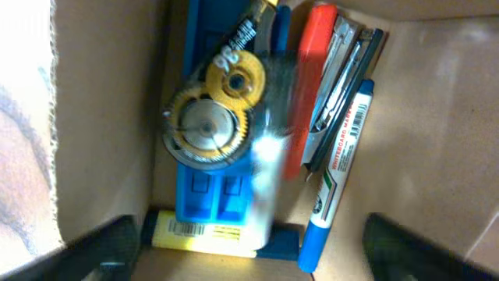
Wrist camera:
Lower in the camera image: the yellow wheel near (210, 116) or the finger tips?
In the camera image, the finger tips appear lower than the yellow wheel near (210, 116).
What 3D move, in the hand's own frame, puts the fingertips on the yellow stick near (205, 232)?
Using the gripper's own axes, the move from the fingertips to the yellow stick near (205, 232) is 3.0 cm left, 6.5 cm down and 6.5 cm forward.
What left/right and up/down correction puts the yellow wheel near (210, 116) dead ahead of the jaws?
Pointing the fingers straight at the yellow wheel near (210, 116) calls for a shift of 1.8 cm left and 2.9 cm up.
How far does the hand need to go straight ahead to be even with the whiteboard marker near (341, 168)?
Projected onto the approach axis, the distance from the fingertips to the whiteboard marker near (341, 168) comes to 7.2 cm.
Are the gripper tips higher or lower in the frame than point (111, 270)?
In the frame, the gripper tips appear higher than point (111, 270).
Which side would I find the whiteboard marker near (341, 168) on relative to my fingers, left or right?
Relative to my fingers, the whiteboard marker near (341, 168) is on my right.
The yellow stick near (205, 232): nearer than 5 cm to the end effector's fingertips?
Nope
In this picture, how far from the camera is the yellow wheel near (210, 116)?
Relative to the camera, the yellow wheel near (210, 116) sits at a depth of 12.5 cm.
